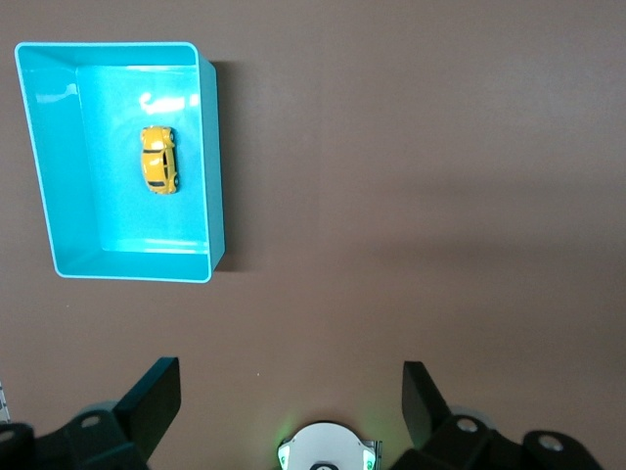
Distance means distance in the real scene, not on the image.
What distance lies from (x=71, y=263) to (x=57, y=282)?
0.425 feet

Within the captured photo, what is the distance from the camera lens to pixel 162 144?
1.891ft

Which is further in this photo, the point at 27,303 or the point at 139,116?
the point at 27,303

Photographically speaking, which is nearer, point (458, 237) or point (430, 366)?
point (458, 237)

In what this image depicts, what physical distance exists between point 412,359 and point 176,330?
1.414 feet

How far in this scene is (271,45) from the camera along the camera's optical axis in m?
0.553

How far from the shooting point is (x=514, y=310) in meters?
0.641

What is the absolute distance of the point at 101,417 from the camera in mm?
106

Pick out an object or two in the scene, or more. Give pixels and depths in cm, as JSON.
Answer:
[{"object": "bin", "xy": [62, 187], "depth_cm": 56.7}, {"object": "car", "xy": [158, 160], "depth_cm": 57.6}]

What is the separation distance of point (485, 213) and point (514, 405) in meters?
0.371

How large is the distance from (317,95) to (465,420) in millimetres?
535

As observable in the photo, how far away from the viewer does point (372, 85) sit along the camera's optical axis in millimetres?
559

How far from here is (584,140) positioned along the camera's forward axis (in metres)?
0.562

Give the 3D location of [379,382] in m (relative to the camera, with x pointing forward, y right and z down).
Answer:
(0.695, 0.116, 0.263)

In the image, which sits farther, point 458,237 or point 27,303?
point 27,303

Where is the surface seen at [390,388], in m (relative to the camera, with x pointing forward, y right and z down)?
(0.697, 0.138, 0.275)

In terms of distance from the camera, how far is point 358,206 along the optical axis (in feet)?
2.000

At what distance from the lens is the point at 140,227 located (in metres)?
0.644
